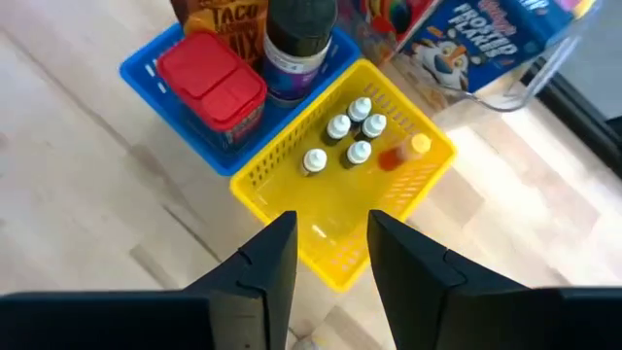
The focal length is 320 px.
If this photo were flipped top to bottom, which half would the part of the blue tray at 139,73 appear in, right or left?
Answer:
Left.
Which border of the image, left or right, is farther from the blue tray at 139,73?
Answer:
Right.
